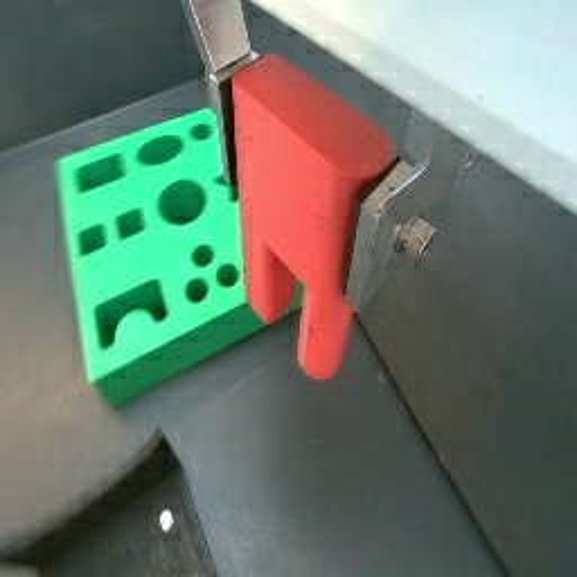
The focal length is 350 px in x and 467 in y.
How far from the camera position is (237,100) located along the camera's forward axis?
125 mm

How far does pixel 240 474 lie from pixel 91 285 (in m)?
0.194

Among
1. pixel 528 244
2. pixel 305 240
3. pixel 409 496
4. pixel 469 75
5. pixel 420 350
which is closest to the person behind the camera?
pixel 469 75

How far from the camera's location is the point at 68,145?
1.613ft

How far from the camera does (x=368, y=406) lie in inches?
13.52

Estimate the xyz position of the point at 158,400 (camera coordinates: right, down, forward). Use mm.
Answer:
(-119, 81, 339)

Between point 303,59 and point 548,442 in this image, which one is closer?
point 548,442

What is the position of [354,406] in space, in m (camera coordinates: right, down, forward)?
(0.071, 0.087, 0.343)

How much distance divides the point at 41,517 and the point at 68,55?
426 millimetres

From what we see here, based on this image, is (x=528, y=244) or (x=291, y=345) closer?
(x=528, y=244)

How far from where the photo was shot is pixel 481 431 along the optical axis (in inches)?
11.68

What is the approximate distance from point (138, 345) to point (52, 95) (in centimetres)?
34.9

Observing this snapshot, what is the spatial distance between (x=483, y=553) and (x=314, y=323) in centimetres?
26.0

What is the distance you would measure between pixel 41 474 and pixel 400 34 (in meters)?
0.371

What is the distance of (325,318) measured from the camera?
14.9 cm

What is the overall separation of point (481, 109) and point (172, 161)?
0.392 meters

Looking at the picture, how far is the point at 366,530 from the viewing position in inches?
11.71

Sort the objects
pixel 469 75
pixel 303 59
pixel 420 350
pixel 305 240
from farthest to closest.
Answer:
1. pixel 303 59
2. pixel 420 350
3. pixel 305 240
4. pixel 469 75

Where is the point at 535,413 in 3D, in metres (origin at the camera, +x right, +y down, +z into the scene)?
(0.199, 0.074, 0.273)

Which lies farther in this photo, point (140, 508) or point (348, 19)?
point (140, 508)

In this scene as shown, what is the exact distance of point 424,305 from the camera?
0.333 metres

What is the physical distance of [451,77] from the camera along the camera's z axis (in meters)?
0.067

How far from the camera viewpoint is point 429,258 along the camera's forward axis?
333 millimetres
